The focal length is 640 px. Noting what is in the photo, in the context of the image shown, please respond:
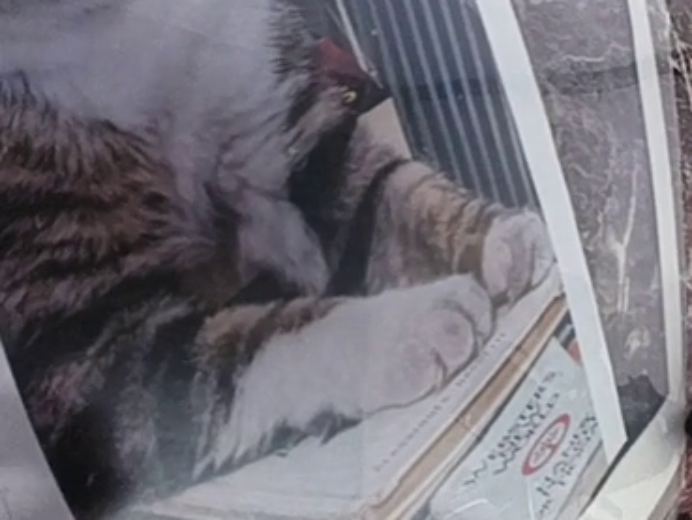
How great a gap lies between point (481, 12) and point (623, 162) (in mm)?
110

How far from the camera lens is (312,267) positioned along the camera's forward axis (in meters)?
0.138

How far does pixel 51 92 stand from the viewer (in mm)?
100

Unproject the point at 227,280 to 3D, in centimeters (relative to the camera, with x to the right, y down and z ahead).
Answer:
(-2.3, 0.4, 12.5)

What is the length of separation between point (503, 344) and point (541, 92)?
8.5 centimetres

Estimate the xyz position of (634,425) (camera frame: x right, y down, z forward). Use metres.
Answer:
(0.126, 0.075, 0.258)

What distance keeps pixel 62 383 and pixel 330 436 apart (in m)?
0.063

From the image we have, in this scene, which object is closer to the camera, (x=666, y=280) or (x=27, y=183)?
(x=27, y=183)

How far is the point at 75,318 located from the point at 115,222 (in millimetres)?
18

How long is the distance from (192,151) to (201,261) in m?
0.021

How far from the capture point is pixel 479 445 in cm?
17.8

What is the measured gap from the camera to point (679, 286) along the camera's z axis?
289 mm

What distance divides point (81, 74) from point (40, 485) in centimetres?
7.1

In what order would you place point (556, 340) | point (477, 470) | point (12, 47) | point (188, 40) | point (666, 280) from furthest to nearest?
point (666, 280) → point (556, 340) → point (477, 470) → point (188, 40) → point (12, 47)

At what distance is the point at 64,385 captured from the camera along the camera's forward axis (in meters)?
0.104

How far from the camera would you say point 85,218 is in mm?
106

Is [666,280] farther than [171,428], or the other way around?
[666,280]

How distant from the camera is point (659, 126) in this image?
266 millimetres

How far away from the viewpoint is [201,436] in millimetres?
122

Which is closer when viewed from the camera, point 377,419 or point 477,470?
point 377,419

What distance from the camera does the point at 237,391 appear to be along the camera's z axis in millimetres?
127

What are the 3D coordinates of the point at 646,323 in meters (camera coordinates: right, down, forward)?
(0.132, 0.030, 0.263)

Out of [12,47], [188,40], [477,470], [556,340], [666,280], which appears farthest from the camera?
[666,280]
